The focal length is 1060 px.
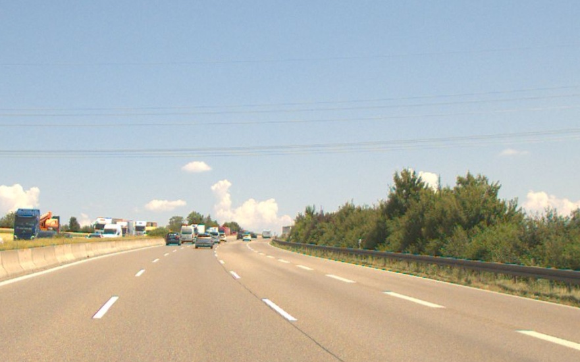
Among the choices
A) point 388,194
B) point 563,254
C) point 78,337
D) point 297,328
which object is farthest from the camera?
point 388,194

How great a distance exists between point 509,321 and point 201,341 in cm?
763

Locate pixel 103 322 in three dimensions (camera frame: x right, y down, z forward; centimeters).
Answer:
(-326, 236, 1832)

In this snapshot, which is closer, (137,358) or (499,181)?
(137,358)

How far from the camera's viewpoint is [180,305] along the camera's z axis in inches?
898

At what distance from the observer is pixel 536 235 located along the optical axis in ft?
142

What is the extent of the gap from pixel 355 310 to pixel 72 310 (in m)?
6.14

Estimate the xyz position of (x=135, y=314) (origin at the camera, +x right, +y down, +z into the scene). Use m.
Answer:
(-2.97, 2.46, 20.27)

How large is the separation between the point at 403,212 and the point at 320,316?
56535mm

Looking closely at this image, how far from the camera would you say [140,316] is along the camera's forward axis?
19.5 m

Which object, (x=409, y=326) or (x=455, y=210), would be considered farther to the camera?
(x=455, y=210)

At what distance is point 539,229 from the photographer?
42883 millimetres

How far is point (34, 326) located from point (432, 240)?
4440cm

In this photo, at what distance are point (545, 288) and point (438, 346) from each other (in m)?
16.3

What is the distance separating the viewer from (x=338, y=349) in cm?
1494

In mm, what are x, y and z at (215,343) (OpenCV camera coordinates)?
(-1077, 2235, 15269)

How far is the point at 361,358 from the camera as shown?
13873 mm

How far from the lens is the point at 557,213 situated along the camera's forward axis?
145 ft

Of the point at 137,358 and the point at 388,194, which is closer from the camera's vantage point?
the point at 137,358

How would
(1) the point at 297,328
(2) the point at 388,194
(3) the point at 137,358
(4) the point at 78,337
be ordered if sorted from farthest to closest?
(2) the point at 388,194
(1) the point at 297,328
(4) the point at 78,337
(3) the point at 137,358

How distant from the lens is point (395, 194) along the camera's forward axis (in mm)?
76280

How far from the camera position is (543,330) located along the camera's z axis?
19.0 m

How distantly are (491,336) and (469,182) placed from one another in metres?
42.9
